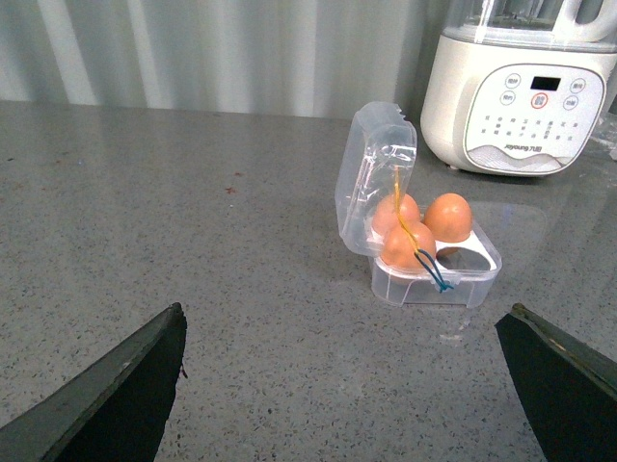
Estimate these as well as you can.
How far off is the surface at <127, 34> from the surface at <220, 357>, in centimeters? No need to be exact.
67 cm.

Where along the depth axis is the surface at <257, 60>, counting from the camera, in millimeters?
710 mm.

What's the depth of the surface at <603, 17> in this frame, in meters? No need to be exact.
0.45 m.

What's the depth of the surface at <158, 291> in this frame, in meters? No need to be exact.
0.31 m.

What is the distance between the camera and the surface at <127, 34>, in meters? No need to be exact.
0.69 m.

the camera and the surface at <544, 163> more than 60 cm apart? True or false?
False.

